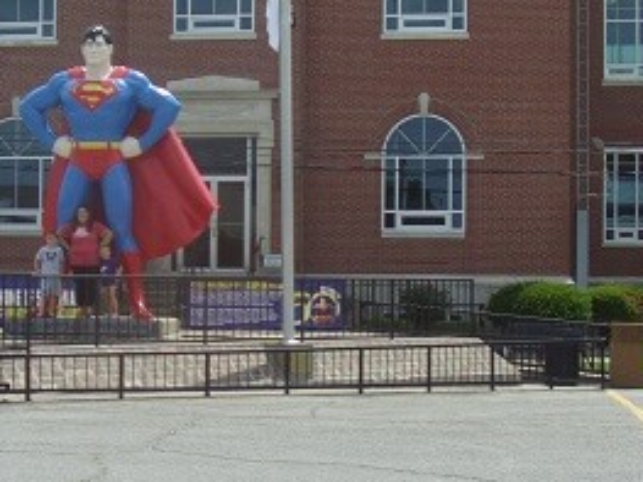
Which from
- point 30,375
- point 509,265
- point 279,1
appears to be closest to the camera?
point 30,375

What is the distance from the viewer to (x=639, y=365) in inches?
994

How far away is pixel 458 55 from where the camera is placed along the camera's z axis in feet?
134

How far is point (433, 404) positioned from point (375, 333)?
8.69 meters

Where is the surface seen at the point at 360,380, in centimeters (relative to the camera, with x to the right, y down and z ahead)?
(54, 195, 2205)

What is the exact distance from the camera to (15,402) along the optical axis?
20.2m

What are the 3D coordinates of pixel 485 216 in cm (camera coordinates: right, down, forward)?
(416, -62, 4052)

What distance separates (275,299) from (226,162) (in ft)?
41.2

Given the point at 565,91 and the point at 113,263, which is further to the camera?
the point at 565,91

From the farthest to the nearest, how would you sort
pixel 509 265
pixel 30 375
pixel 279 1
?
pixel 509 265
pixel 279 1
pixel 30 375

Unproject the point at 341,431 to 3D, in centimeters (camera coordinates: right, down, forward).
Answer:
(21, 204, 1689)

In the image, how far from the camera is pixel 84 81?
28.8m

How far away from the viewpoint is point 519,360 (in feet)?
82.5

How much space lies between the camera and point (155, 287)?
27.5 m

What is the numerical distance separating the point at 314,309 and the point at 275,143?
1207 centimetres

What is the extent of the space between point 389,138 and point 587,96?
21.4 feet

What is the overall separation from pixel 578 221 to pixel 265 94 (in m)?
9.19

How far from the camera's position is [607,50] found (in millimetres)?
44541

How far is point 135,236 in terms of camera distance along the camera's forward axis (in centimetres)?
2927

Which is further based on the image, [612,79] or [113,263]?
[612,79]

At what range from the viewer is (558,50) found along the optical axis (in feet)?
134

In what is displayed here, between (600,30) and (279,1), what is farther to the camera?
(600,30)

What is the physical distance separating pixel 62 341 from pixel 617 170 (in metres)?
23.4
